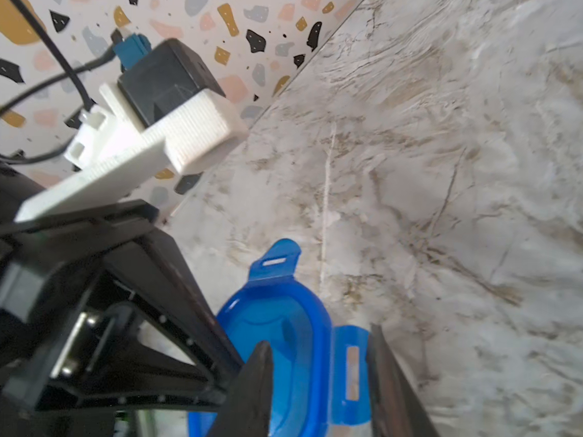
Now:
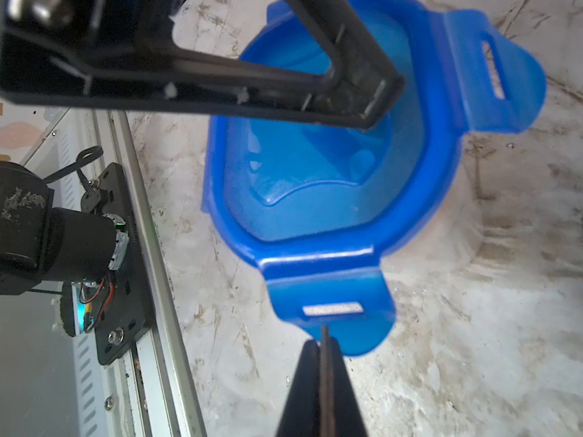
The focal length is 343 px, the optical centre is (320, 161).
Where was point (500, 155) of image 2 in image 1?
[439, 337]
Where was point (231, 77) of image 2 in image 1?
moved
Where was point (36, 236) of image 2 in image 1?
[46, 433]
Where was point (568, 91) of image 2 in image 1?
[480, 282]
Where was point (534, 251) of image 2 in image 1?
[473, 430]
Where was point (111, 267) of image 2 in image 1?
out of view
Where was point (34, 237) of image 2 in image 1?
out of view
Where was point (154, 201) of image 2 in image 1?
hidden
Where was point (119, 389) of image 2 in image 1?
out of view
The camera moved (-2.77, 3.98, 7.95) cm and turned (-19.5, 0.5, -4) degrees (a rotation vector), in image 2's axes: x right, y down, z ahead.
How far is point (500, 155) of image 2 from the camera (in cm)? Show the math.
Match in image 1: (439, 337)
Lens distortion: small, but non-square pixels can throw off triangulation
Estimated depth ≈ 20.9 cm
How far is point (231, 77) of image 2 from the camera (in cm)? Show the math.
Match in image 1: it moved, so can't triangulate
Estimated depth ≈ 7.3 cm
